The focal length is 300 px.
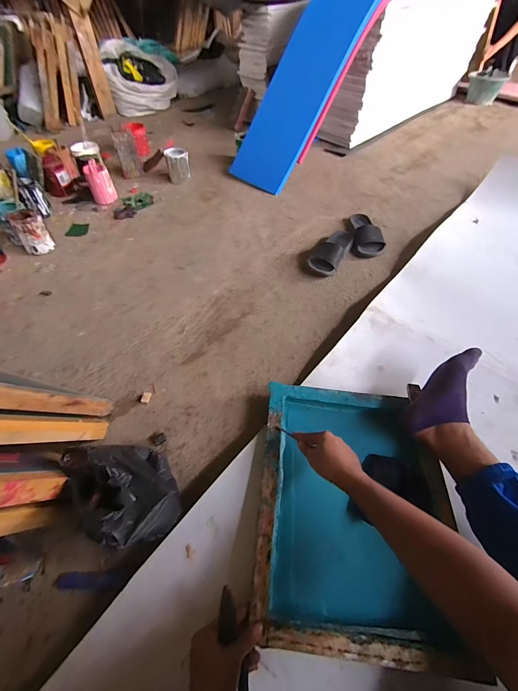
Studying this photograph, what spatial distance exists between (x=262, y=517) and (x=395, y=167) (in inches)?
64.87

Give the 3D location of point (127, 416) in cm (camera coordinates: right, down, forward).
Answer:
(-32.0, 17.2, 73.4)

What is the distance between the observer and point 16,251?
3.683 ft

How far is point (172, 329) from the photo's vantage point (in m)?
0.900

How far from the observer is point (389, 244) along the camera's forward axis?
3.631ft

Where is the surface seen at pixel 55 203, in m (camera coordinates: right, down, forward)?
(-0.876, -0.611, 1.302)

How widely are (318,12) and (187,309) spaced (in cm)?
133.7

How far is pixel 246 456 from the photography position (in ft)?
2.113

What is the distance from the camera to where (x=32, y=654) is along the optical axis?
48.4 centimetres

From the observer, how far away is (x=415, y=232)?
1110 mm

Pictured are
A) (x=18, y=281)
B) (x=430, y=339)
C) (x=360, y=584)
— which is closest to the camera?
(x=360, y=584)

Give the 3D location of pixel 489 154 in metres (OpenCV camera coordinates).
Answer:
(1.094, -0.909, 1.437)

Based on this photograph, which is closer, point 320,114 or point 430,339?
point 430,339

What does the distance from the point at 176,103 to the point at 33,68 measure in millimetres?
770

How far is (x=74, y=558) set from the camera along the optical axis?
54.0cm

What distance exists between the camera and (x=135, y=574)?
1.670 feet

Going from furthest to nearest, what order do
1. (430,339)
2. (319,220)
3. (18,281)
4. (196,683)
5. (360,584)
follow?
(319,220) > (18,281) > (430,339) > (360,584) > (196,683)

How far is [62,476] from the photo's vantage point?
1.751 feet

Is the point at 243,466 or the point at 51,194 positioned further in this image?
the point at 51,194

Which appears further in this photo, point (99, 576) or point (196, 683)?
point (99, 576)

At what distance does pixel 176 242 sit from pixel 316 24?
1.070 m

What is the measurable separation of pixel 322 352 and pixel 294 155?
0.996 m

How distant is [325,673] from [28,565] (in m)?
0.534
